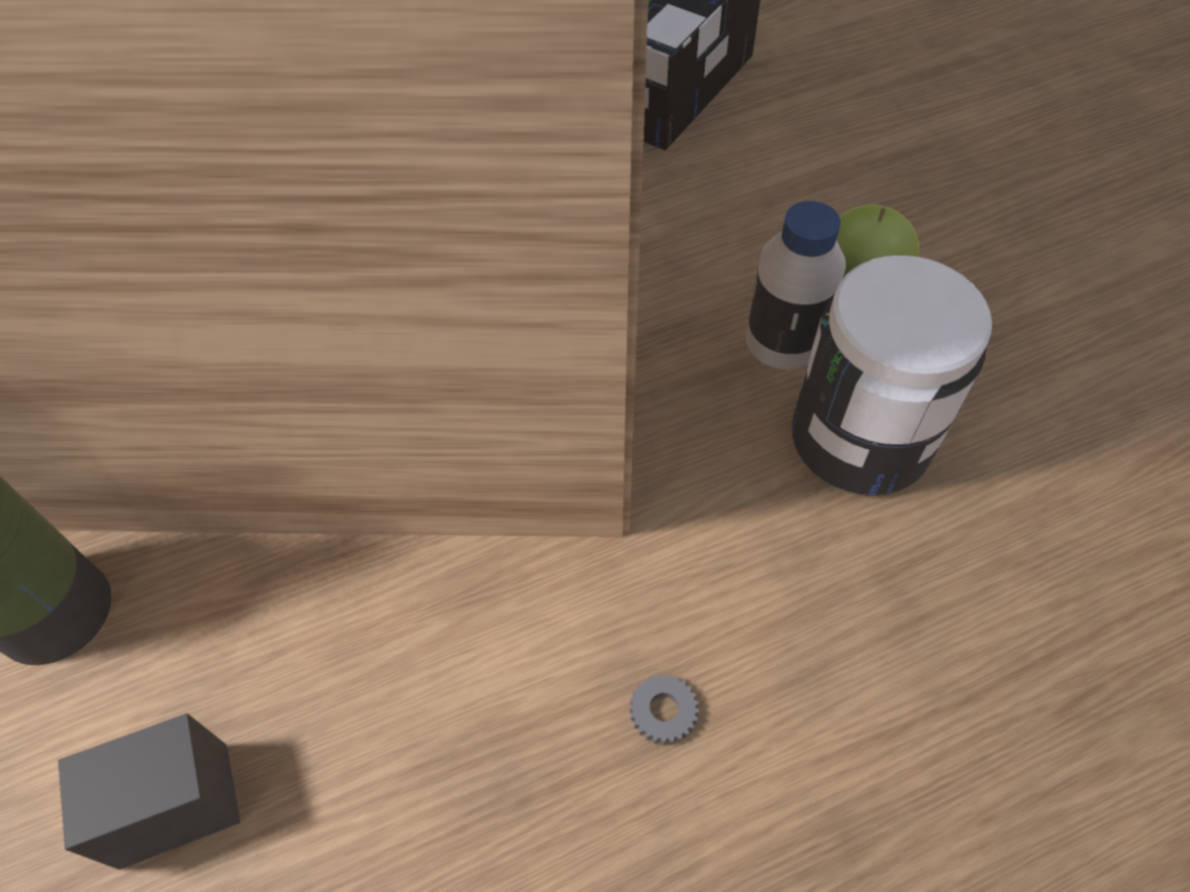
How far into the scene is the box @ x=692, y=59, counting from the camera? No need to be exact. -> about 0.66 m
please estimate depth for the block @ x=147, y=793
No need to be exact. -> about 0.40 m
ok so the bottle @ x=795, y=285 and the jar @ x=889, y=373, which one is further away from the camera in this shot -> the bottle
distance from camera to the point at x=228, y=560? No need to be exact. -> about 0.52 m
